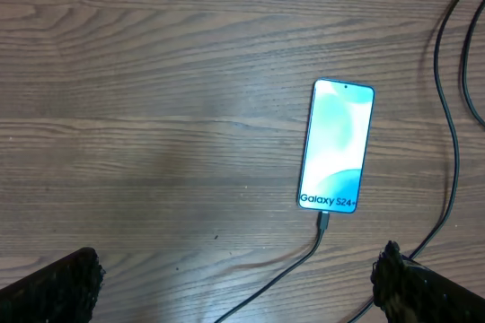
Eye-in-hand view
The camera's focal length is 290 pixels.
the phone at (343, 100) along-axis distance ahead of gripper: 10.9 in
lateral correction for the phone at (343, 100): Right
